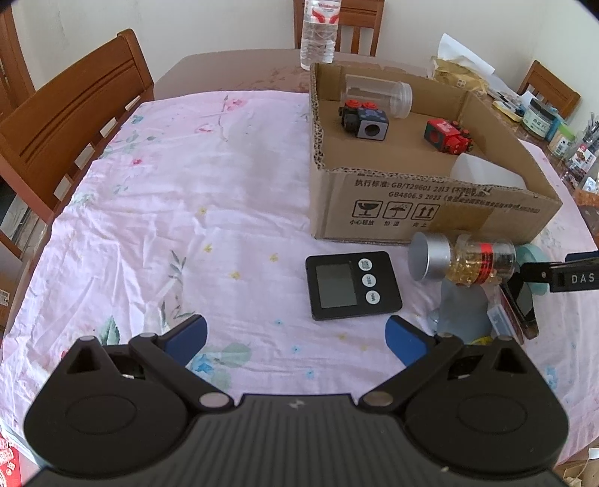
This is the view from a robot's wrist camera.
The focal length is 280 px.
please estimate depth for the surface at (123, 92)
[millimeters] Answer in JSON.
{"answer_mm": 398}
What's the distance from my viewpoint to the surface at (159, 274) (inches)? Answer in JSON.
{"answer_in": 7.9}
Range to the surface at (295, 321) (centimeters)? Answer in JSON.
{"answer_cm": 19.1}
